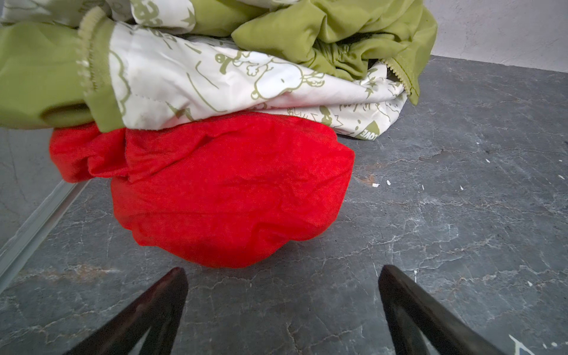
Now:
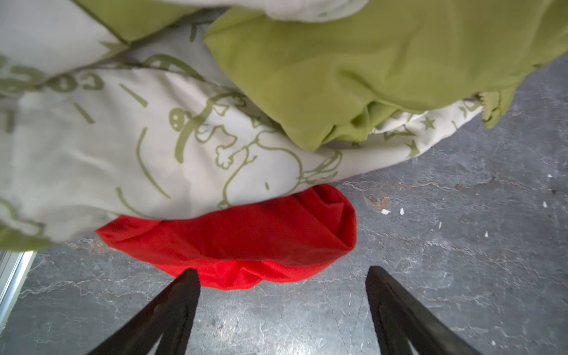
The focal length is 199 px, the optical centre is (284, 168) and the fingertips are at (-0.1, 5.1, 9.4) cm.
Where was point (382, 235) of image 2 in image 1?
[380, 203]
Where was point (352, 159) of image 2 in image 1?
[331, 78]
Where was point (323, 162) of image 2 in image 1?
[313, 72]
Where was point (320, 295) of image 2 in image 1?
[344, 272]
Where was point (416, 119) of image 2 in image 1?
[364, 83]
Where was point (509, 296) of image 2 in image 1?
[512, 234]
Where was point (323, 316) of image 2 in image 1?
[355, 296]
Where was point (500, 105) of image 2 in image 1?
[412, 85]
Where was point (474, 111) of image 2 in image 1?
[398, 87]
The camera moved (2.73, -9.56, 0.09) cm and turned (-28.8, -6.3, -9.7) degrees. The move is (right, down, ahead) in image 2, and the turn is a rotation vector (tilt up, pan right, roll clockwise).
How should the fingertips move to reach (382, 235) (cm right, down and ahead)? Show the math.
Match in image 1: (380, 203)
Lens distortion: small
Corrected for the turn = (380, 203) rotated by (28.8, 6.3, 9.7) degrees = (412, 119)
Parallax in y = 119 − 235 = -116 px
Pixels from centre = 119 − 168 = -49 px
Depth = (focal length × move down − pixels from centre × move ahead) ÷ parallax = (199 × (-9.56) − (-49) × 0.09) ÷ (-116) = (-1902.44 − (-4.41)) ÷ (-116) = -1898.03 ÷ (-116) = 16.4 cm
Right of the camera ≈ 8.1 cm
Down from the camera ≈ 5.1 cm
From the fingertips = (right, down, depth) − fingertips = (8.1, 5.1, 16.4) − (-0.1, 5.1, 9.4) = (8.2, 0.0, 7.0) cm
Would closing now pinch that exact spot? no
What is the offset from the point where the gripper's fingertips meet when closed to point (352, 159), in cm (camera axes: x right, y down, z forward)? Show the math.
Match in image 1: (331, 78)
Lens distortion: small
Corrected for the turn = (331, 78) rotated by (28.8, 6.3, 9.7) degrees = (421, -87)
Parallax in y = -87 − 159 = -246 px
Pixels from centre = -87 − 168 = -255 px
Depth = (focal length × move down − pixels from centre × move ahead) ÷ parallax = (199 × (-9.56) − (-255) × 0.09) ÷ (-246) = (-1902.44 − (-22.95)) ÷ (-246) = -1879.49 ÷ (-246) = 7.6 cm
Right of the camera = (x − centre x) × depth ÷ focal length = (352 − 284) × 7.6 ÷ 199 = 2.6 cm
Down from the camera = (y − centre y) × depth ÷ focal length = (159 − 168) × 7.6 ÷ 199 = -0.3 cm
From the fingertips = (right, down, depth) − fingertips = (2.6, -0.3, 7.6) − (-0.1, 5.1, 9.4) = (2.7, -5.4, -1.8) cm
Would closing now pinch that exact spot? no
